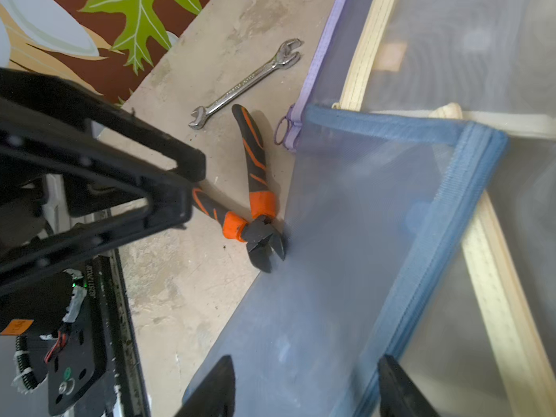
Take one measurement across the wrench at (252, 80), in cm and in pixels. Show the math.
Actual size: about 14.8 cm
Endpoints: (191, 127), (302, 43)
Apparent size = sqrt((302 - 191)^2 + (127 - 43)^2) = 139 px
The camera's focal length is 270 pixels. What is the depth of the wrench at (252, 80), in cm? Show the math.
Depth = focal length * actual size / apparent size = 270 * 14.8 / 139 = 28.7 cm
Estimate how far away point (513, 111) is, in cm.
13.3
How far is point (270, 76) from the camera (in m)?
0.28
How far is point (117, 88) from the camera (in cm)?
45.3
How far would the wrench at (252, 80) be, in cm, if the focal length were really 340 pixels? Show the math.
Depth = focal length * actual size / apparent size = 340 * 14.8 / 139 = 36.2 cm
